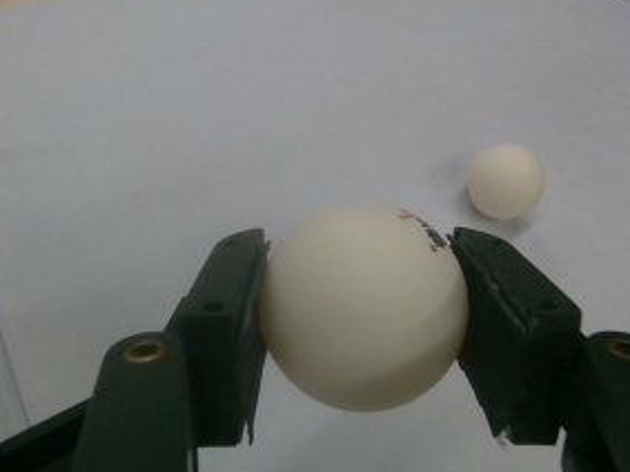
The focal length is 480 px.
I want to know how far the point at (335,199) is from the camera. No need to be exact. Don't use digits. two hundred forty-nine millimetres
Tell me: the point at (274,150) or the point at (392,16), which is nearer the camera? the point at (274,150)
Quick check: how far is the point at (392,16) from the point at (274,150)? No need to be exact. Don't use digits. one hundred eighty millimetres
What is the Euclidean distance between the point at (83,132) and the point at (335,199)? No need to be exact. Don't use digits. one hundred thirty-one millimetres
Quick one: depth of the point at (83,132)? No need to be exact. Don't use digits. two hundred forty millimetres
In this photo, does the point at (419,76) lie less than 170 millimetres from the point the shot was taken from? no
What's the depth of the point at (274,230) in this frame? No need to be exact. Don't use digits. two hundred thirty millimetres
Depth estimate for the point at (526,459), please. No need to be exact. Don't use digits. one hundred ninety millimetres
